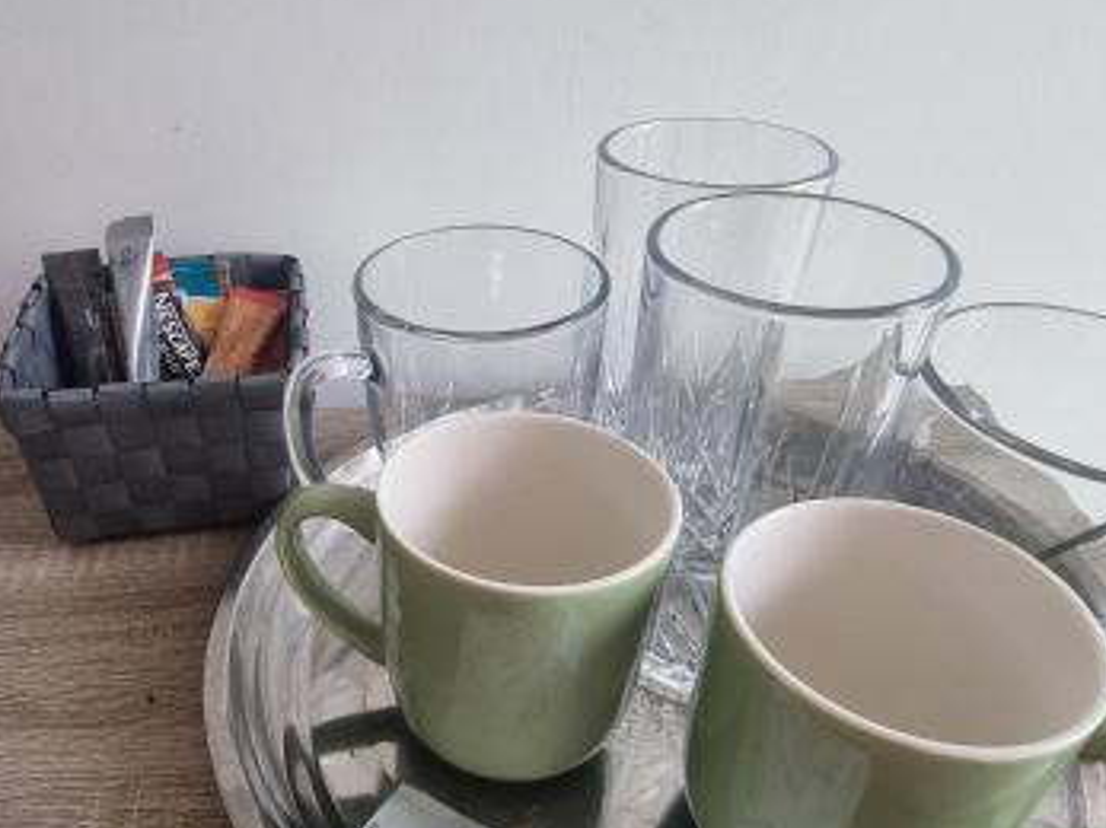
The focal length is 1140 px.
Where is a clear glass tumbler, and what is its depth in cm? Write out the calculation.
Location: (769, 371)
Endpoints: (648, 676), (839, 199)
Apparent size = sqrt((839 - 648)**2 + (676 - 199)**2) = 514 px
True size ~ 15.9 cm
Distance = focal length * true size / apparent size = 1140 * 15.9 / 514 = 35.3 cm
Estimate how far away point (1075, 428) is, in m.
0.344
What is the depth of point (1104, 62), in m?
0.416
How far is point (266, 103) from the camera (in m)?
0.412
